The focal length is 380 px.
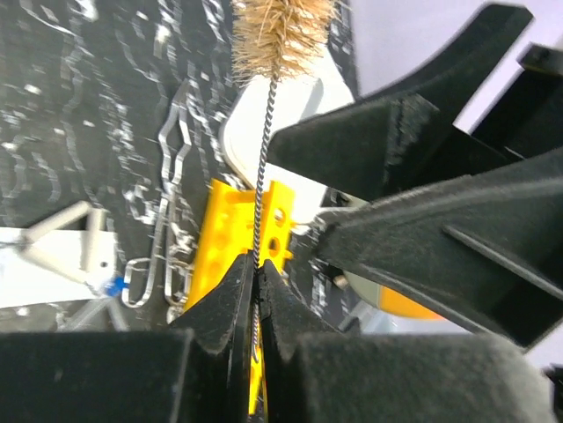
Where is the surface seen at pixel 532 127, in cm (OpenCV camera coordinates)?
(9.8, -3.3, 15.2)

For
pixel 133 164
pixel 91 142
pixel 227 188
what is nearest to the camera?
pixel 91 142

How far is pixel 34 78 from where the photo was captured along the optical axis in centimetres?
28.6

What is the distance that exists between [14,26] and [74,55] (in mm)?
45

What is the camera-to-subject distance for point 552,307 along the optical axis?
12.2cm

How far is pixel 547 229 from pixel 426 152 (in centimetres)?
7.1

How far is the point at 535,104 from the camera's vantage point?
16.4cm

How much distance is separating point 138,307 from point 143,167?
136mm

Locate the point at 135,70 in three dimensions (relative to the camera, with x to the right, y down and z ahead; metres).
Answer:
(-0.141, -0.136, 0.359)

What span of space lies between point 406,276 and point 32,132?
0.30 meters

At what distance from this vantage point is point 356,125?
0.527 ft

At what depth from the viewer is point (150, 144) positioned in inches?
14.68

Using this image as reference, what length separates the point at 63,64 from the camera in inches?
11.99

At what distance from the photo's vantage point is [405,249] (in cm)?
10.8

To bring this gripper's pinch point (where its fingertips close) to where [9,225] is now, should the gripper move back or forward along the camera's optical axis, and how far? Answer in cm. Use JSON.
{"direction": "forward", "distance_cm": 12.4}

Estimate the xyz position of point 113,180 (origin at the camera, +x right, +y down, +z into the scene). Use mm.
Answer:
(-154, -29, 341)

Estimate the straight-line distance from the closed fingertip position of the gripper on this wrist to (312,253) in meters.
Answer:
0.45

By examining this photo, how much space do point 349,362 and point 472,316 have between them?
110 millimetres

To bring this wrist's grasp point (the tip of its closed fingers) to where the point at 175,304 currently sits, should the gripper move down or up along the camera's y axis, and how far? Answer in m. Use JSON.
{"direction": "down", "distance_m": 0.080}

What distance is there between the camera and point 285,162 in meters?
0.16

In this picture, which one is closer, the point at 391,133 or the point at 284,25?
the point at 284,25

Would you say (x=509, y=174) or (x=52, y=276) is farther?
(x=52, y=276)

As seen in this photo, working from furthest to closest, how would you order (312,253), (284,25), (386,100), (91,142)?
(312,253) → (91,142) → (386,100) → (284,25)

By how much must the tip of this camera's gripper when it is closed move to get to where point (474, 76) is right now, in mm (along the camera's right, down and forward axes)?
(93, -77, 17)

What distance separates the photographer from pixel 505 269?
0.410 ft

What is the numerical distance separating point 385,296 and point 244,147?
321 millimetres
